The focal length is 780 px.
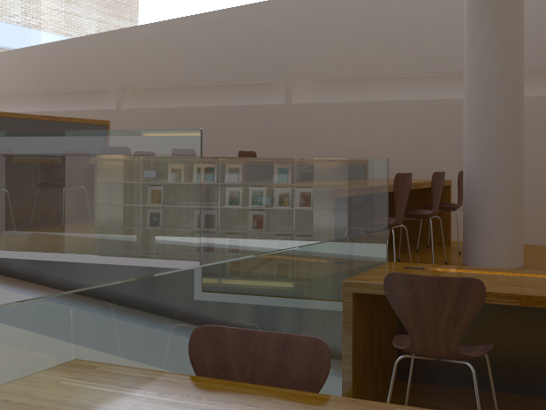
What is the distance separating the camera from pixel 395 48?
25.7ft

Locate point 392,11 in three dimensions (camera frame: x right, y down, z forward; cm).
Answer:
(120, -195, 782)

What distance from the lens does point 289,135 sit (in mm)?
8340

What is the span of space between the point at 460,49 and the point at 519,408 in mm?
4632

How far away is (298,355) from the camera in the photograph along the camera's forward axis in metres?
1.94

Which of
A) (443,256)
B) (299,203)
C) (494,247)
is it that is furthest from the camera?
(443,256)

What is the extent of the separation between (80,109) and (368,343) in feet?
22.8

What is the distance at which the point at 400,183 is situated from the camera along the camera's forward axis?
4683 millimetres

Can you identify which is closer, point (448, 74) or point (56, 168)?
point (56, 168)

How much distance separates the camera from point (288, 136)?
8.35 meters

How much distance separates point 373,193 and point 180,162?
1.15 metres

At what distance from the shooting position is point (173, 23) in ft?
29.1

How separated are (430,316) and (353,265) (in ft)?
2.54

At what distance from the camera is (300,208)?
4321 mm

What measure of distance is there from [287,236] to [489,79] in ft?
7.27

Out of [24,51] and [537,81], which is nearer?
[537,81]

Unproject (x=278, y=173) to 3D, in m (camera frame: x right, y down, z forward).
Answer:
(0.03, -0.18, 4.36)

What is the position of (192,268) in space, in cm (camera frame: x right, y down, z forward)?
(-27, 21, 259)

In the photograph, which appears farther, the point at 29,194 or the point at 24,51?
the point at 24,51

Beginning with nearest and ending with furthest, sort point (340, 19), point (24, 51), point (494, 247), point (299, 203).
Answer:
point (299, 203) < point (494, 247) < point (340, 19) < point (24, 51)

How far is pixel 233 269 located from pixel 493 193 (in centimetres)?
335

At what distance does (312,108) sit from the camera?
8224mm

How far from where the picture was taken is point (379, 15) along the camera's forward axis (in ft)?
25.8
